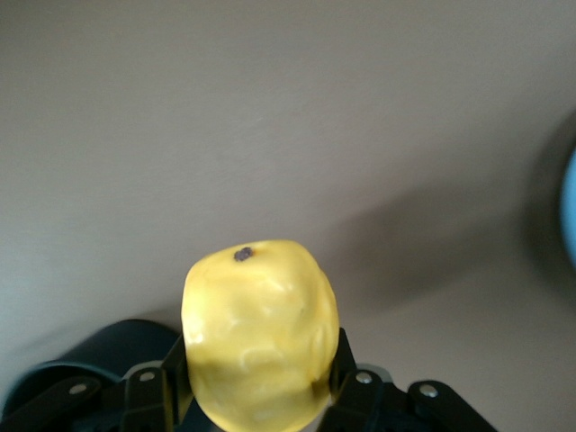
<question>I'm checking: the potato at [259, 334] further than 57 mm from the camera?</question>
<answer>Yep</answer>
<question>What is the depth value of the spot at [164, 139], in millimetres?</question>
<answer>309 mm</answer>
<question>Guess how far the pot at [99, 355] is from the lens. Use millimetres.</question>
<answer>283 mm</answer>
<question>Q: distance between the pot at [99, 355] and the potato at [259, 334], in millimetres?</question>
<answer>237 mm</answer>
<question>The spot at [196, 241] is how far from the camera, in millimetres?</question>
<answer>319 mm</answer>
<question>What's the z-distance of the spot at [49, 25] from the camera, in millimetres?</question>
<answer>312 mm</answer>
